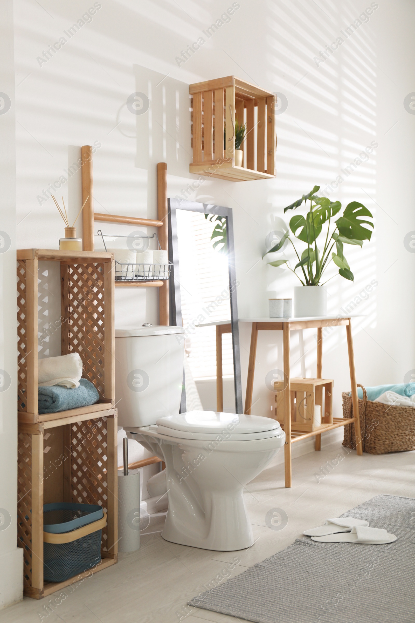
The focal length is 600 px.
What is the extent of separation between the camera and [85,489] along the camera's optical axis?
2.17 meters

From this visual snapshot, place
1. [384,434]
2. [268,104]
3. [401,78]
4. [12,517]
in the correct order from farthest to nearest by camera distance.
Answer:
1. [401,78]
2. [384,434]
3. [268,104]
4. [12,517]

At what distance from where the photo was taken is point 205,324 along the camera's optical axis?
2852 millimetres

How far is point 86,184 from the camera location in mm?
2264

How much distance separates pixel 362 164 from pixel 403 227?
92cm

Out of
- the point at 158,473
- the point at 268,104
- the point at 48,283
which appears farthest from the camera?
the point at 268,104

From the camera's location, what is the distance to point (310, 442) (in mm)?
3715

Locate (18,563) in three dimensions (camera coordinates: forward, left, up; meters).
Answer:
(1.80, 0.56, -0.75)

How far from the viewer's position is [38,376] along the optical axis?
6.20 ft

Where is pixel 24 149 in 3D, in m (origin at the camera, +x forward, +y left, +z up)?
(2.06, 0.63, 0.55)

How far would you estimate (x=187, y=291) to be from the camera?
274 cm

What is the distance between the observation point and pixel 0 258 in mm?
1791

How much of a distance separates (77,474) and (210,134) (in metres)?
1.60

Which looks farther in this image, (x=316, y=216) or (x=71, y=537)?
(x=316, y=216)

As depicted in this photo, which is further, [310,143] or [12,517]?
[310,143]

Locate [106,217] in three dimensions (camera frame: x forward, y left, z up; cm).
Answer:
(235, 39, 36)

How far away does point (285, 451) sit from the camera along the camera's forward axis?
2.93 m

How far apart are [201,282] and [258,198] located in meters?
0.77

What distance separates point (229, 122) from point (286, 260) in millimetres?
876

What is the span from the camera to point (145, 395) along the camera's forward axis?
7.42ft

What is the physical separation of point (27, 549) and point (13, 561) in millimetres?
71

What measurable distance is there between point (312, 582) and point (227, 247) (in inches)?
65.0
